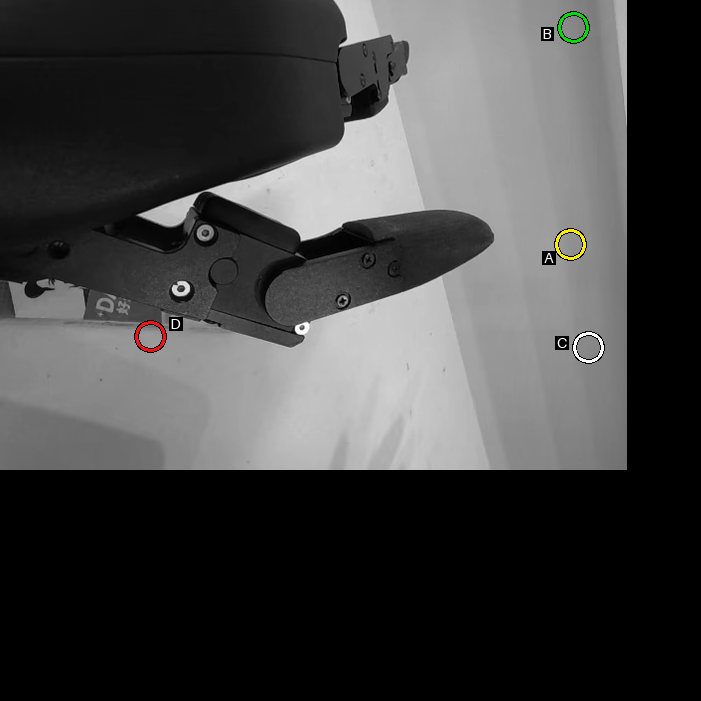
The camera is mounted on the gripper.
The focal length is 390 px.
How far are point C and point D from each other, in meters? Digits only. 0.634
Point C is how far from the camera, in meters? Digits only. 0.575
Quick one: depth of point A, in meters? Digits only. 0.536
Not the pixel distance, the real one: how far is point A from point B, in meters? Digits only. 0.276
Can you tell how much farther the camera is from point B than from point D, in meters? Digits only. 0.264
